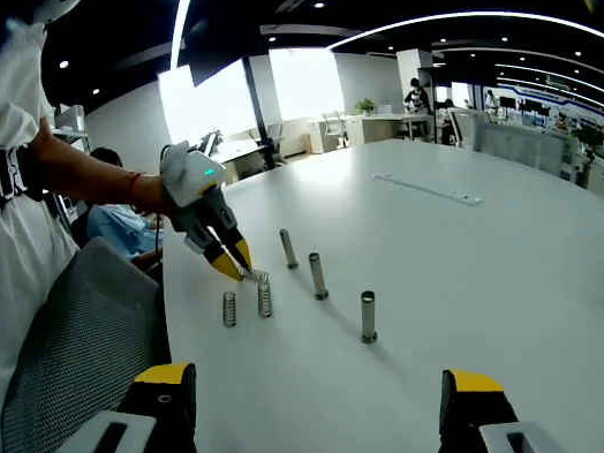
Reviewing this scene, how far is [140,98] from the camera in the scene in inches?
121.30

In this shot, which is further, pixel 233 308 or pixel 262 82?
pixel 262 82

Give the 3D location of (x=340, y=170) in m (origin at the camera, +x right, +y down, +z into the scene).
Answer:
(0.122, -0.182, 0.764)

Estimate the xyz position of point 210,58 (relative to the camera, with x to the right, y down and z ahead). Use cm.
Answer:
(-44.1, -82.5, 91.7)

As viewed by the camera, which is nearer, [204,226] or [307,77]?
[204,226]

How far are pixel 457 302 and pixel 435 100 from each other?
4.10 m

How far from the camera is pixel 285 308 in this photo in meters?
0.27

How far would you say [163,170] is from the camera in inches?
9.83

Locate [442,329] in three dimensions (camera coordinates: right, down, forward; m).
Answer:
(0.140, 0.099, 0.200)

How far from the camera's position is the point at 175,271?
400 millimetres

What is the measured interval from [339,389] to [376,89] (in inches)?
241.73

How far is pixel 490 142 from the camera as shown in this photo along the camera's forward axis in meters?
0.81

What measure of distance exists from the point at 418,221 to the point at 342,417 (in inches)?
13.41

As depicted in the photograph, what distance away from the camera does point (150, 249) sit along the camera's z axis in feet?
2.78

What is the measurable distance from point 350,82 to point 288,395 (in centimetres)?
573.4

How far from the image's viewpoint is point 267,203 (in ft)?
1.97

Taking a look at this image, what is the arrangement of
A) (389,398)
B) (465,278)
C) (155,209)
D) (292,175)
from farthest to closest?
(292,175), (155,209), (465,278), (389,398)

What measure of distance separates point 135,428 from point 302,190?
23.80 inches

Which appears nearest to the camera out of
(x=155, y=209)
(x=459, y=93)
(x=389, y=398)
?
(x=389, y=398)

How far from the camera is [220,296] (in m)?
0.31

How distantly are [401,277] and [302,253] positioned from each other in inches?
6.08

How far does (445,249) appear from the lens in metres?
0.31
